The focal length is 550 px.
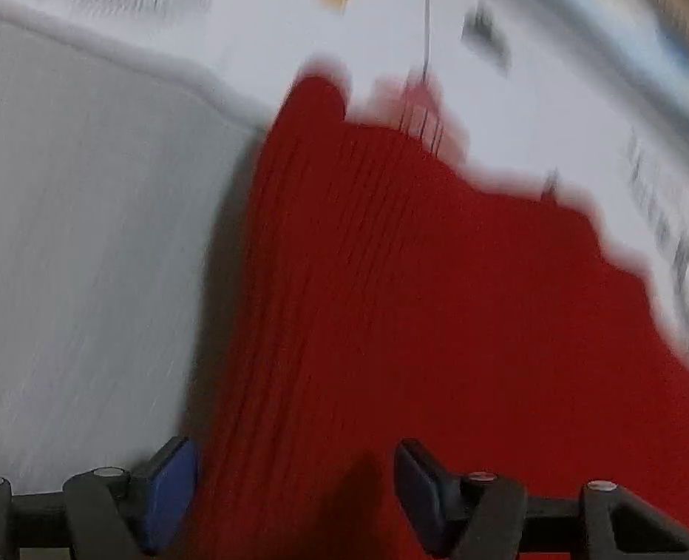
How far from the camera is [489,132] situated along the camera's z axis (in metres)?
0.384

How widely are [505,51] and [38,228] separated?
414 mm

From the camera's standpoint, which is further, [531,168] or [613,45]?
[613,45]

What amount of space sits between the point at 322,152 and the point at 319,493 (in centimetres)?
13.6

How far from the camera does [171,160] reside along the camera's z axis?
233mm

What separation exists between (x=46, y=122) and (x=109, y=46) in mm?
56

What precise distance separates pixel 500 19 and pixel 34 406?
0.498 metres

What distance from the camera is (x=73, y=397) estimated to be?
0.584 feet

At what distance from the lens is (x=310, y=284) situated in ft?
0.622

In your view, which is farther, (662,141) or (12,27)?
(662,141)

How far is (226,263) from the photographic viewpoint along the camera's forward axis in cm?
23.1

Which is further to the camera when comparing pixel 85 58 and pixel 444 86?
pixel 444 86

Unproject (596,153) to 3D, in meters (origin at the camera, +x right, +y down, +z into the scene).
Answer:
(0.243, -0.123, 0.486)

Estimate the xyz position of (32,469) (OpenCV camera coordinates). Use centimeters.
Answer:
(-10.6, 6.4, 16.1)

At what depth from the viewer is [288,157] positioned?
219 millimetres

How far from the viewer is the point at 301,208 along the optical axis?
0.675ft

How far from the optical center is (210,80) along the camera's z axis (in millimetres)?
260

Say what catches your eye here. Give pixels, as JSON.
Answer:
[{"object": "red knit", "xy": [427, 302]}]
